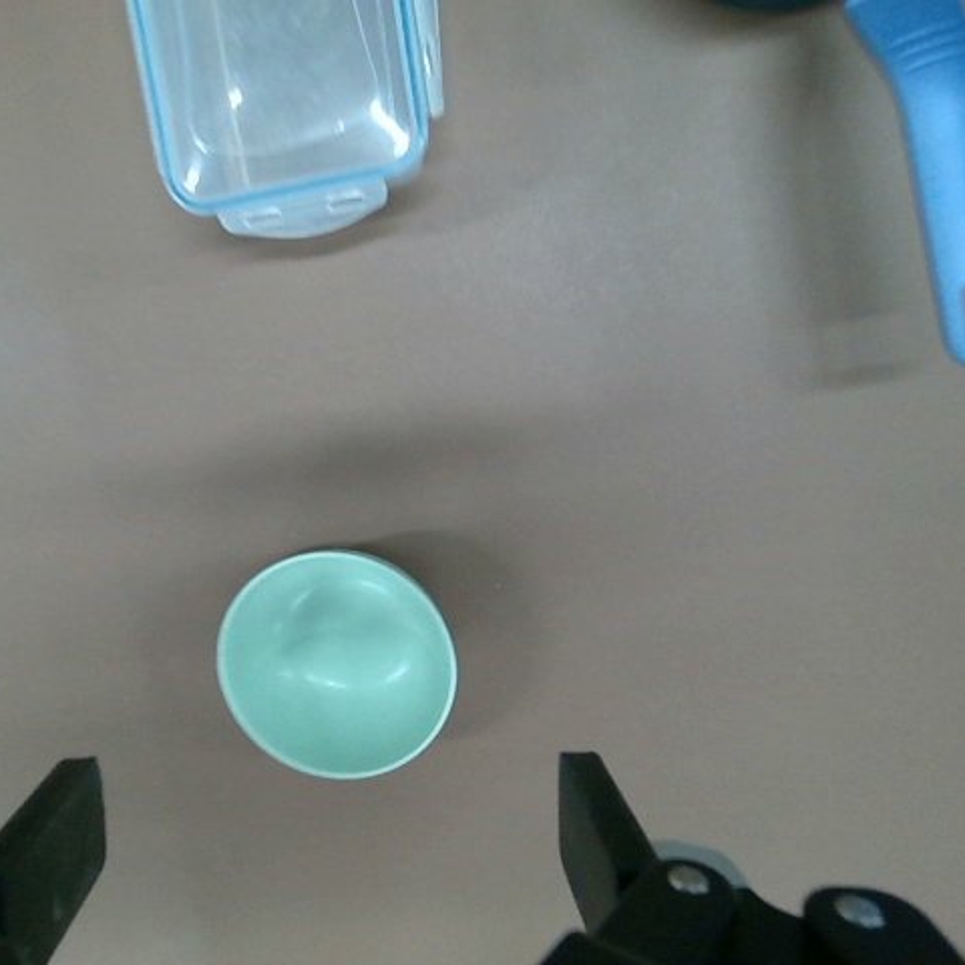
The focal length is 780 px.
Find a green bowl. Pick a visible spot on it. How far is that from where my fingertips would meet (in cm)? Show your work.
Where the fingertips would meet: pixel (331, 769), depth ≈ 16.4 cm
Green bowl: pixel (334, 648), depth ≈ 47.5 cm
Ahead = object depth - fingertip depth = 47.5 - 16.4 = 31.1 cm
Right of the fingertips ≈ -1.9 cm
Down from the fingertips ≈ 3.9 cm
Straight-line distance = √(ahead² + right² + down²) = √(31.1² + (-1.9)² + 3.9²) = 31.4 cm
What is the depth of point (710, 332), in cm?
41.4
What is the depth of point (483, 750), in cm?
48.0
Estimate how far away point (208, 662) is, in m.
0.50
